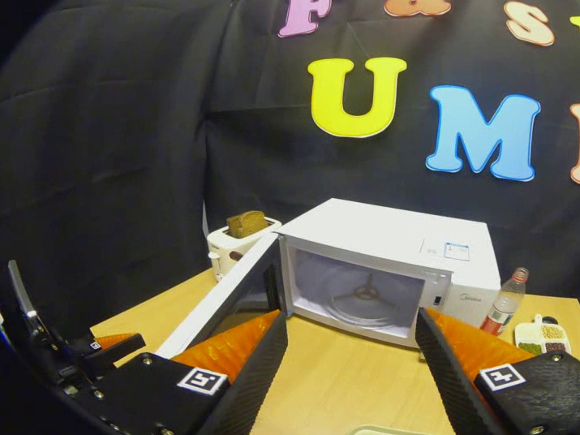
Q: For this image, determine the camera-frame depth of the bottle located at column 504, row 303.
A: 34.2 centimeters
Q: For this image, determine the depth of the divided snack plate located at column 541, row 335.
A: 31.3 centimeters
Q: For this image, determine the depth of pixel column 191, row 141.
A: 95.9 centimeters
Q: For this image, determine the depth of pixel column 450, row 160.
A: 62.3 centimeters
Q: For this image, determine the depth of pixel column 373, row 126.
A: 71.5 centimeters
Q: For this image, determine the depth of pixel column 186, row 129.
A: 95.2 centimeters
